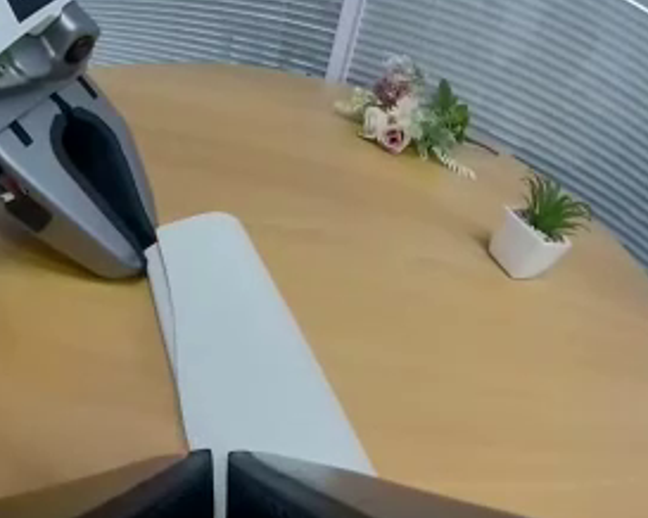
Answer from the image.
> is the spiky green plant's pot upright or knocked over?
The pot is standing upright.
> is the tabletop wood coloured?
Yes, the tabletop has a light wood colour.
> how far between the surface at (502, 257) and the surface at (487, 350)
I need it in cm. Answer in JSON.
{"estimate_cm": 11.9}
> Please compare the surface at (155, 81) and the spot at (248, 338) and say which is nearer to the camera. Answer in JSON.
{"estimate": "spot at (248, 338)"}
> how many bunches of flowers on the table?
There is one bunch of flowers.
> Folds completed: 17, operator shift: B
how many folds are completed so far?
17 folds have been completed.
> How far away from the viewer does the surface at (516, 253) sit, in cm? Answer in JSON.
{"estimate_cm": 32.3}
